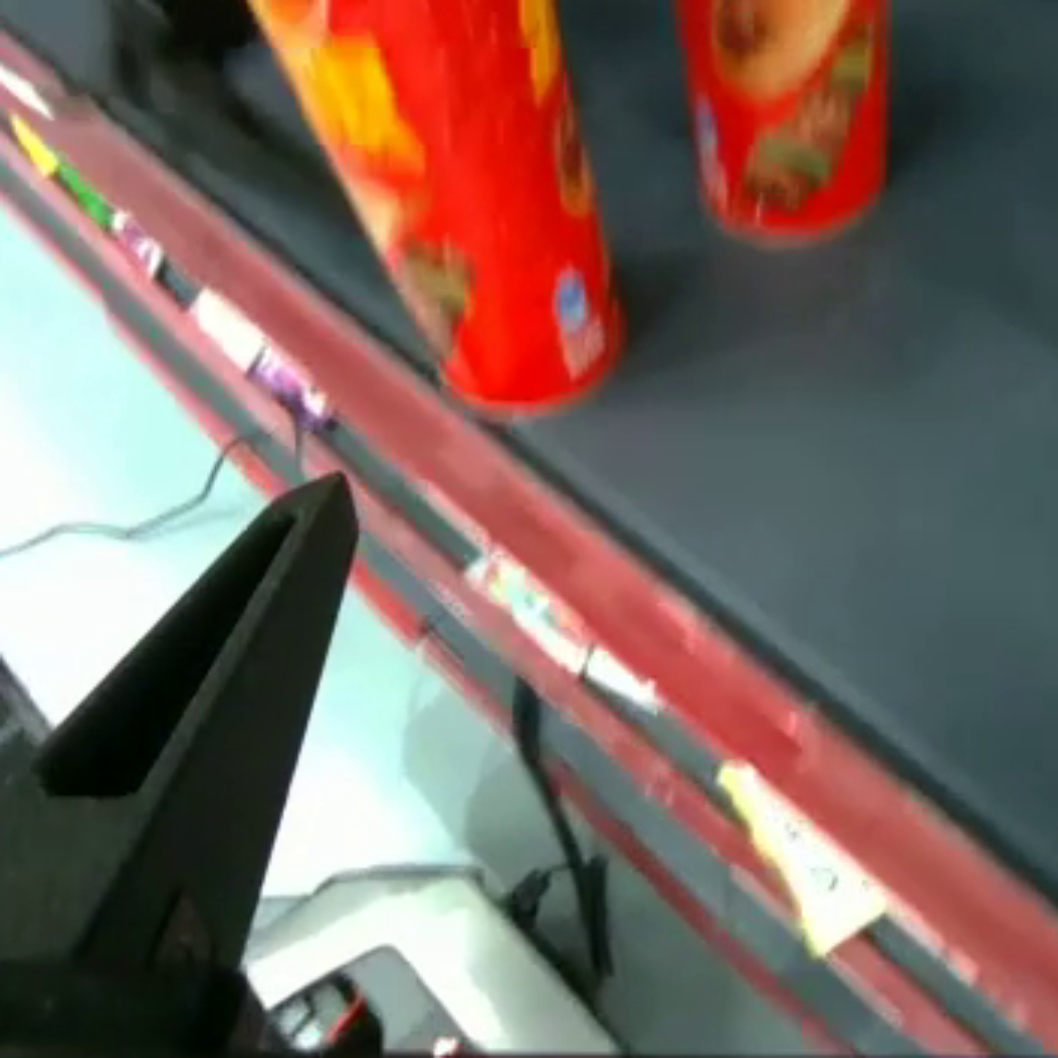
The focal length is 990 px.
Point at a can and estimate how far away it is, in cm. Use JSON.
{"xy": [788, 58], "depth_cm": 27.6}
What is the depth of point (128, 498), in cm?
148.0
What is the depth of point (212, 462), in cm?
147.3
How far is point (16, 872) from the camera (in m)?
0.070
